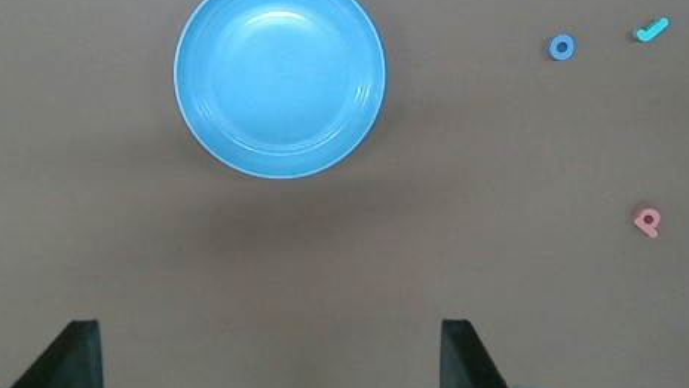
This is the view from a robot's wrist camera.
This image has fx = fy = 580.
**I'm the arm. In my wrist camera, how far is the blue plate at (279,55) above or below where I'm pointing in centimetres?**
8.4 cm up

**how much further forward from the jaw tips to the blue plate
In centimetres, please.**
39.9 cm

